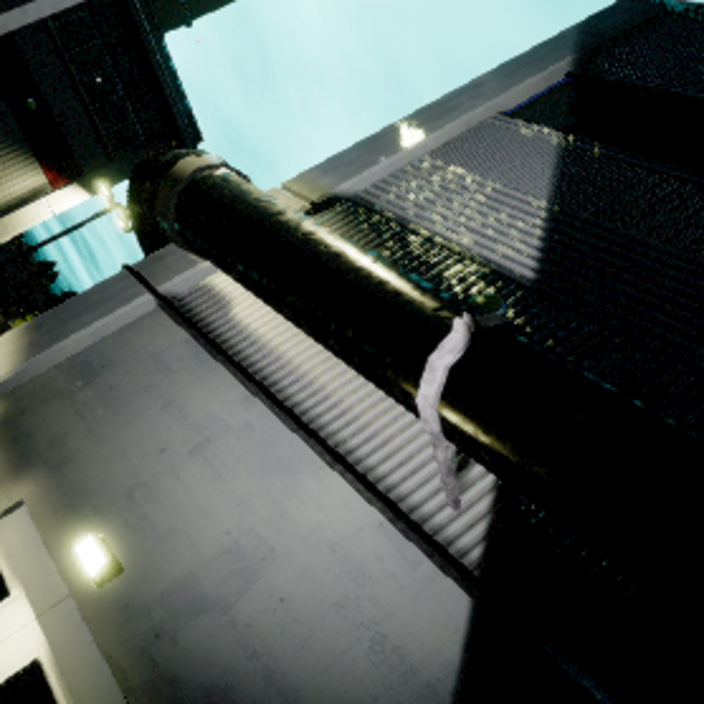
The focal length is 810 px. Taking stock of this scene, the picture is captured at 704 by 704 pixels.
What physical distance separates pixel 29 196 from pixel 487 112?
1082 inches

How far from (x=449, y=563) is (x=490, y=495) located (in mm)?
940

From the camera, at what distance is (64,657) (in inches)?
269

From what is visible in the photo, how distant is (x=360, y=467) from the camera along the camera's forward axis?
752cm

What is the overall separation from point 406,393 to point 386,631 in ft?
6.00

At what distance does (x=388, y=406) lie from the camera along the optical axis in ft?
26.4

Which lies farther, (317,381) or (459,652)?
(317,381)

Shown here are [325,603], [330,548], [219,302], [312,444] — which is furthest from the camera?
[219,302]

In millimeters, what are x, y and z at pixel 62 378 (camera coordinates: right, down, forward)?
(-3473, 326, 9907)

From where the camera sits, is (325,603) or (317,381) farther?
(317,381)

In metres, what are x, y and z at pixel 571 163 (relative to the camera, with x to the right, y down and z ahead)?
(2.96, -2.53, 10.82)

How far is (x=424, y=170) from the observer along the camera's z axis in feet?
38.3

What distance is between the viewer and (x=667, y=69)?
12.3m

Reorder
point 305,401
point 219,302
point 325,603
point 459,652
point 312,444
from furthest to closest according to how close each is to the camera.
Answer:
point 219,302 → point 305,401 → point 312,444 → point 325,603 → point 459,652

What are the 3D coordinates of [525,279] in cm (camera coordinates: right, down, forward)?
(197, -81, 909)

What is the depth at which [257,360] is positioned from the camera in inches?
362

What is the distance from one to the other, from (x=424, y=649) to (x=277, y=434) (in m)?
2.91

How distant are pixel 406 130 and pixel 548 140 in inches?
86.2

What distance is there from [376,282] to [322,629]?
2.86m

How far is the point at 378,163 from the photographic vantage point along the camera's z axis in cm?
1175

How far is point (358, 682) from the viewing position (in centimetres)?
588

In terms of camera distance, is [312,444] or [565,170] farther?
[565,170]

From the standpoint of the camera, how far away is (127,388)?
9.41 metres
